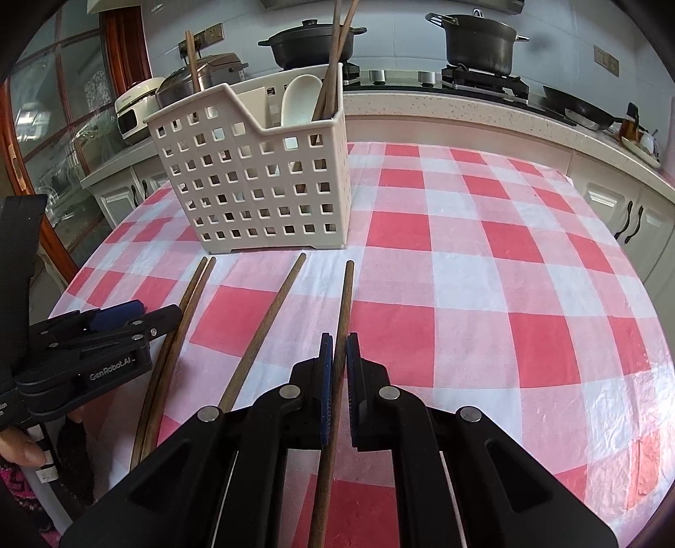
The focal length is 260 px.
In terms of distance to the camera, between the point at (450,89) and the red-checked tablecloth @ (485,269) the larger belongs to the point at (450,89).
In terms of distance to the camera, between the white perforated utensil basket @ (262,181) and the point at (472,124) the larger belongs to the point at (472,124).
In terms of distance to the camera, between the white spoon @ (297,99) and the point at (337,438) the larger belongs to the white spoon @ (297,99).
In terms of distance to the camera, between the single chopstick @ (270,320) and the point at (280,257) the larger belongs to the point at (280,257).
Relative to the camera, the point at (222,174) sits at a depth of 17 centimeters.
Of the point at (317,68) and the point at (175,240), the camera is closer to the point at (317,68).
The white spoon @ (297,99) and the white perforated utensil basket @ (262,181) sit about 8 centimeters from each other.
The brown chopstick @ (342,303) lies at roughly 17 centimeters from the camera.
